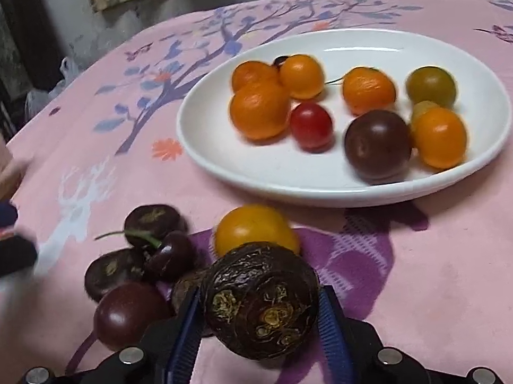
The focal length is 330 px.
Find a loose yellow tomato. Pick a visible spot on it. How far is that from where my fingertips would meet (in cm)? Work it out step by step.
Where the fingertips would meet: at (264, 302), depth ≈ 12.9 cm
Loose yellow tomato: at (256, 230), depth ≈ 14.6 cm
Ahead = object depth - fingertip depth = 14.6 - 12.9 = 1.7 cm
Right of the fingertips ≈ -0.4 cm
Down from the fingertips ≈ -2.8 cm
Distance = √(ahead² + right² + down²) = √(1.7² + (-0.4)² + (-2.8)²) = 3.3 cm
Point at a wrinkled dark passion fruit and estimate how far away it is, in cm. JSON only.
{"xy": [261, 308], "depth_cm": 10.7}
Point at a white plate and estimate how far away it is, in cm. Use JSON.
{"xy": [474, 129], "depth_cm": 18.5}
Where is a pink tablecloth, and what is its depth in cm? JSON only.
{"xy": [499, 275], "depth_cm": 12.6}
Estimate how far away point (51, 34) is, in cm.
119.7
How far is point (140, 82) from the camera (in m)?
0.413
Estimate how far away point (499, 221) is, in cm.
14.4
